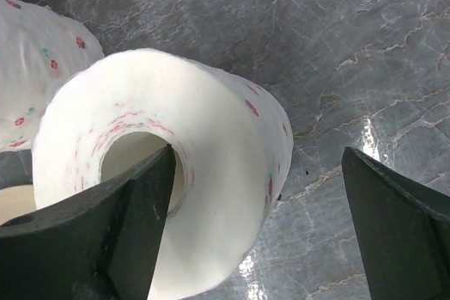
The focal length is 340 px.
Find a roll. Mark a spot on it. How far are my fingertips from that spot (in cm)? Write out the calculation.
Where the fingertips would meet: pixel (258, 156), depth ≈ 14.9 cm
Roll: pixel (139, 101), depth ≈ 14.0 cm
Forward = object depth − fingertip depth = 14.0 − 14.9 = -0.9 cm
Right of the fingertips ≈ -5.0 cm
Down from the fingertips ≈ -2.4 cm
Total distance = √(forward² + right² + down²) = √((-0.9)² + (-5.0)² + (-2.4)²) = 5.6 cm
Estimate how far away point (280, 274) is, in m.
0.25
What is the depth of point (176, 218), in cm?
13.7
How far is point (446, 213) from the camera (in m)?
0.08
